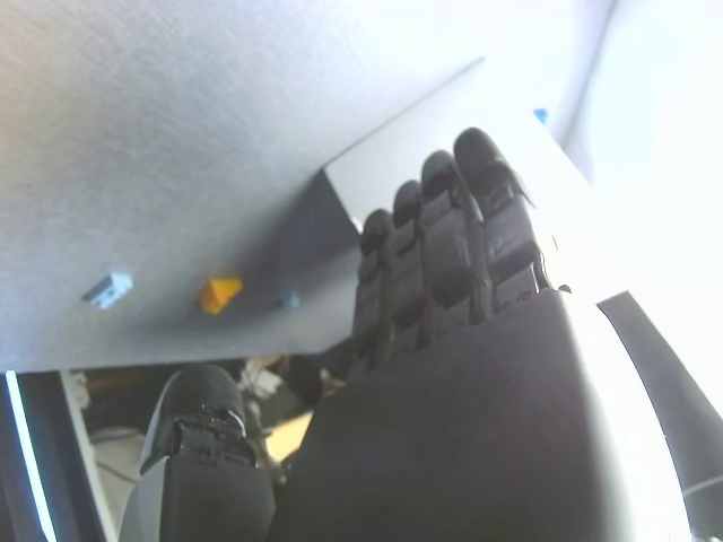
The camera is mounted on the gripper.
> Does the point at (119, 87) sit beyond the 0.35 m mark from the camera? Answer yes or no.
No.
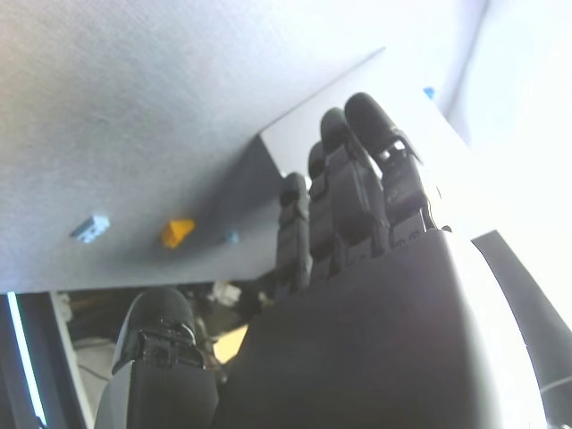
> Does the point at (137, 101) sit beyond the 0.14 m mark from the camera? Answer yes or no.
Yes.
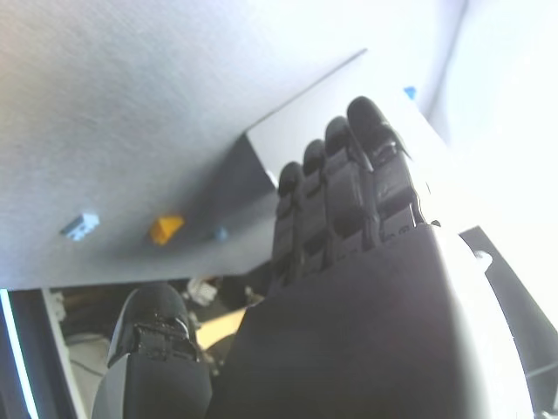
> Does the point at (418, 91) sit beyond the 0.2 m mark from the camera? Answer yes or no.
Yes.
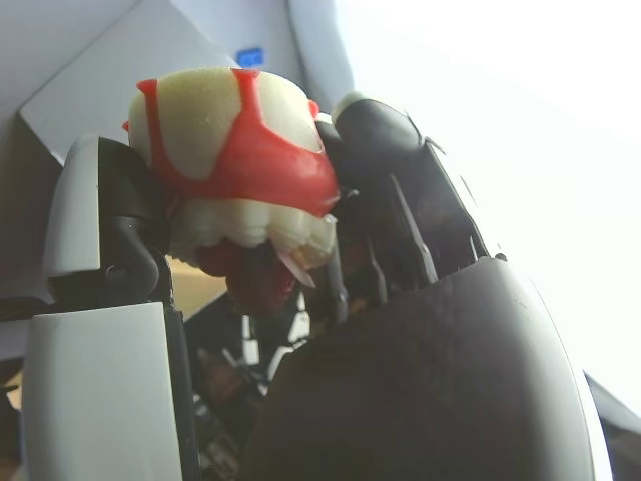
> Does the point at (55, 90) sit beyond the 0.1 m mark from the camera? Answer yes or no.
Yes.
